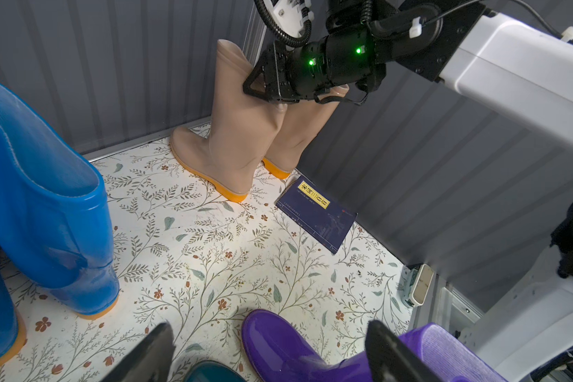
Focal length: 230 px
Prompt: Turned a quarter turn counterclockwise, would the bright blue rain boot seen at (33, 189) sit above the wall-side beige boot seen at (222, 158) in the picture?
Response: no

Prompt: As the camera sees it, on which side, left or right, is the bright blue rain boot seen at (33, 189) free to be touched without a sideways swipe also catching the wall-side beige boot seen at (222, 158)?
Response: left

